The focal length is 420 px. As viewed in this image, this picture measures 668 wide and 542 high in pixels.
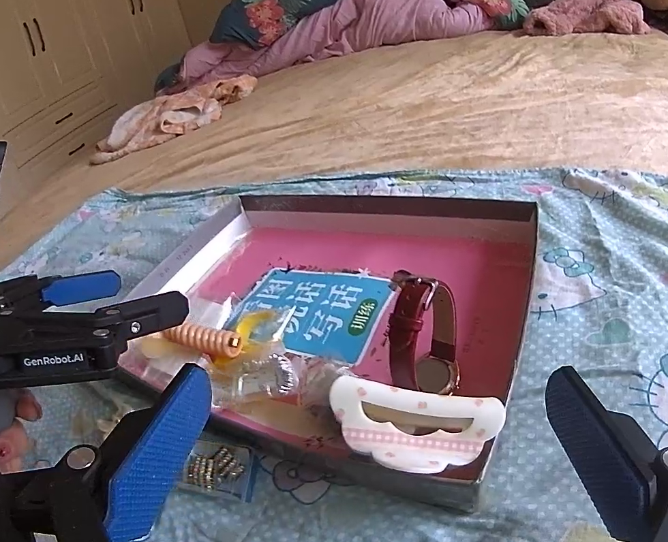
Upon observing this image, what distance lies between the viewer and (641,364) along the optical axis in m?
0.184

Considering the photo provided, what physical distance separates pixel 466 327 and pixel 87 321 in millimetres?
216

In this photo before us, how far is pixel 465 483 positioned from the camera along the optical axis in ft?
0.480

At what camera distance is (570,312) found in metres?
0.241

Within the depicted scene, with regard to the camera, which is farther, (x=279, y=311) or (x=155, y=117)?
(x=155, y=117)

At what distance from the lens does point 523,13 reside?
1.128m

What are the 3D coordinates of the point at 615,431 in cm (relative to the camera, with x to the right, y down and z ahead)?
(6.0, 3.6, 7.1)

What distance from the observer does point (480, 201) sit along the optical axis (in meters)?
0.311

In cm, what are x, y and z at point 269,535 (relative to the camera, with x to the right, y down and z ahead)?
(-3.8, 14.0, 18.9)

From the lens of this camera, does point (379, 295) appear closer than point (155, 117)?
Yes

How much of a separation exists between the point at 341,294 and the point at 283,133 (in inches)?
19.41

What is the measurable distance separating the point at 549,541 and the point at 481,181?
34.4cm

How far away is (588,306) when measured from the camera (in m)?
0.239

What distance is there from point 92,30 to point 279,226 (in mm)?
2477

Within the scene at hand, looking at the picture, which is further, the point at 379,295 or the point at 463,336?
the point at 379,295

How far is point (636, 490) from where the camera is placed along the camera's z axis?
0.056m

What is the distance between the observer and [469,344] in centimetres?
24.5
